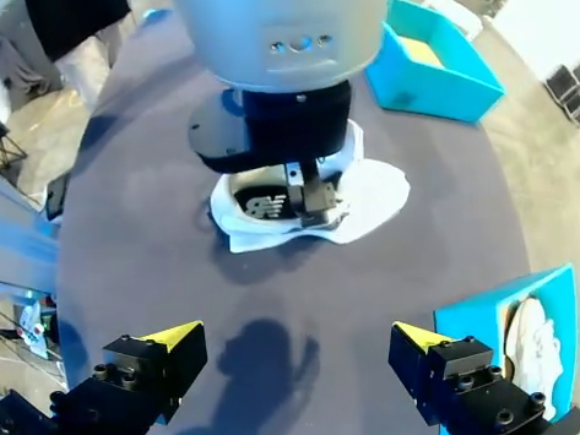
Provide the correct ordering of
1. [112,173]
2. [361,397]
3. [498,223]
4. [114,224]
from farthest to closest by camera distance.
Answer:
[498,223] > [112,173] > [114,224] > [361,397]

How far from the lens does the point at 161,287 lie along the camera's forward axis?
33.2cm

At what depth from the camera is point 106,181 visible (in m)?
0.377

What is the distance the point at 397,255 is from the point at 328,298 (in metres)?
0.133

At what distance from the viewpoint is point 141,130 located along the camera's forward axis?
41.8cm

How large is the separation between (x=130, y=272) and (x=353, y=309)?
33.9cm

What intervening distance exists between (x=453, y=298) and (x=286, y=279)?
29.0 centimetres

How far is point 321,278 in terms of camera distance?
35.9cm

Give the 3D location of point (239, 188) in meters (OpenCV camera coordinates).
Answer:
(-0.064, -0.038, 0.323)

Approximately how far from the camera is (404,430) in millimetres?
281

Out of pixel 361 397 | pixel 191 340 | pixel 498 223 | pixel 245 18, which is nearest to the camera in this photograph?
pixel 245 18

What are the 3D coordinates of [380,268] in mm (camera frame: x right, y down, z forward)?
(138, 78, 371)

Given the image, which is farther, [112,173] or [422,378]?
[112,173]

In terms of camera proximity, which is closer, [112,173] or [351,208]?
[351,208]

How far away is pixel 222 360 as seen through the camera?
307mm

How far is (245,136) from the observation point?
16.5cm

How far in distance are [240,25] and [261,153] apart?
103 millimetres

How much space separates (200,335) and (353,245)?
12.31 inches

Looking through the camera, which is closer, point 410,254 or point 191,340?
point 191,340

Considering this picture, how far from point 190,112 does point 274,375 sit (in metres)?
0.469

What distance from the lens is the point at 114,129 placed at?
415 millimetres

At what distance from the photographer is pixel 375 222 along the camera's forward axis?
36.6cm

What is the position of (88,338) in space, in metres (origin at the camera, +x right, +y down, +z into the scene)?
(-0.327, 0.187, 0.286)
